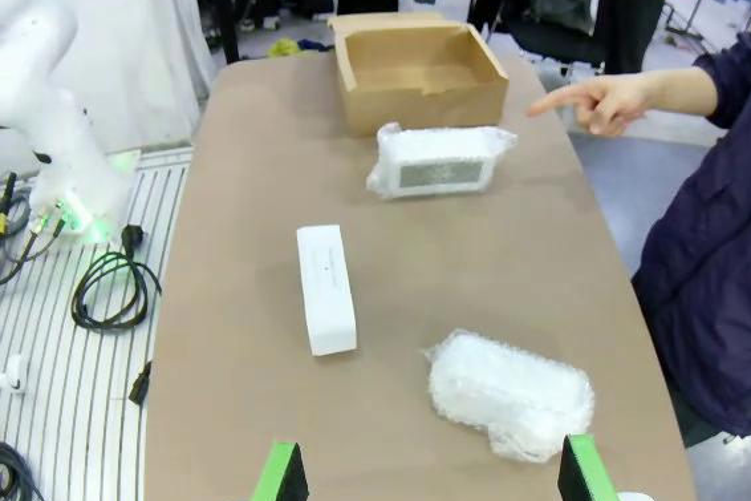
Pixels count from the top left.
The real-world length of the white block at column 328, row 303 comes to approximately 138 mm.
The real-world width of the white block at column 328, row 303 is close to 45 mm.
